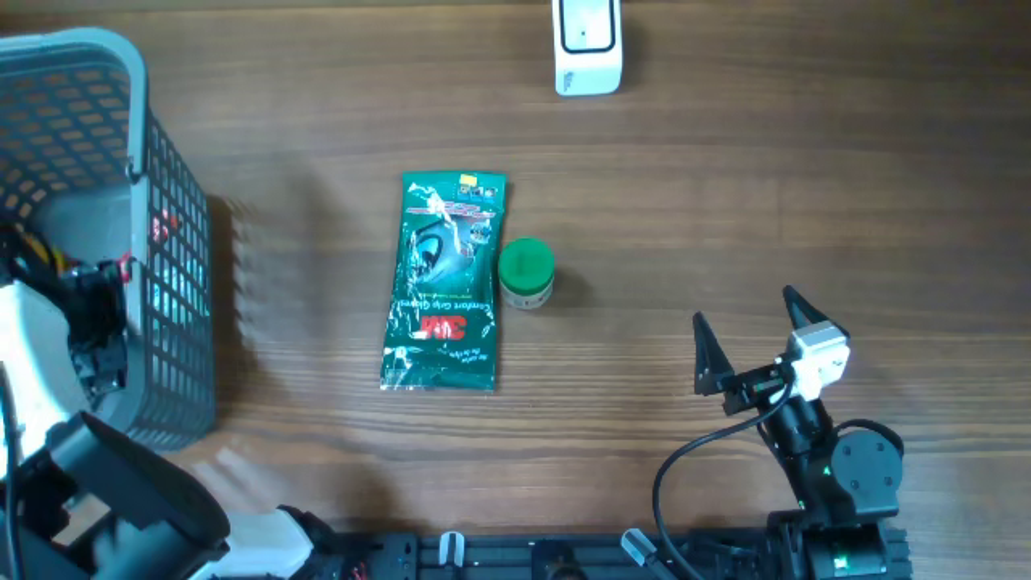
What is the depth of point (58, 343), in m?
0.535
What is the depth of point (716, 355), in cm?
69.1
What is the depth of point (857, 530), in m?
0.646
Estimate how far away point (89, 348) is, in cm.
70.1
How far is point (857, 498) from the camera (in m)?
0.575
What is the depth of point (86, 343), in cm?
68.5
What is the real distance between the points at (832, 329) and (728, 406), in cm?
12.1
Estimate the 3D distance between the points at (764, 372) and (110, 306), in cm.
63.4
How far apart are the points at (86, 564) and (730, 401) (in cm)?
54.4
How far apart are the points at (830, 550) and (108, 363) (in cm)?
68.9
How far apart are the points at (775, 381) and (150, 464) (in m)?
0.515
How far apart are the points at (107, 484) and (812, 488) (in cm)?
55.4
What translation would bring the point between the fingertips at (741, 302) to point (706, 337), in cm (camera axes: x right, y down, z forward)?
-4.4, 3.4, -3.3
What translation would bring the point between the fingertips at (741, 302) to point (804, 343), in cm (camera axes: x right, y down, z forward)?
6.5, 4.2, 0.4
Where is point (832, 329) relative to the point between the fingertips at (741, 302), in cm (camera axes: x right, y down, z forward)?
7.3, 2.5, -4.2
